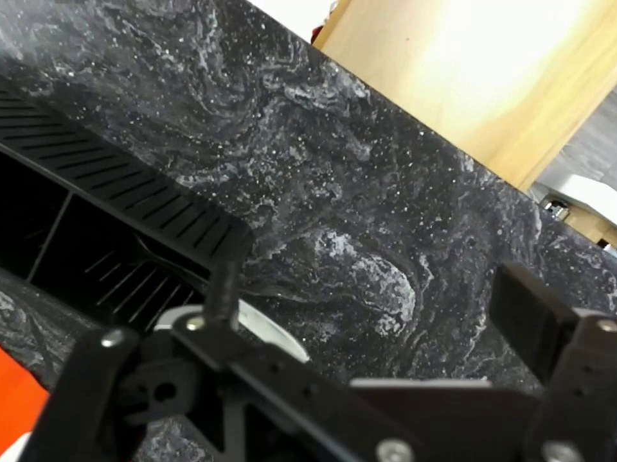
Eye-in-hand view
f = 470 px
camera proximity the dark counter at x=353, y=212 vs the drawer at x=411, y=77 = dark counter
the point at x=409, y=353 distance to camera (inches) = 14
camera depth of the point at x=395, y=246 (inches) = 14
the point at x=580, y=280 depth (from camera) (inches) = 14
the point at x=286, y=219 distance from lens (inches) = 13
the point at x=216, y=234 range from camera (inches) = 11
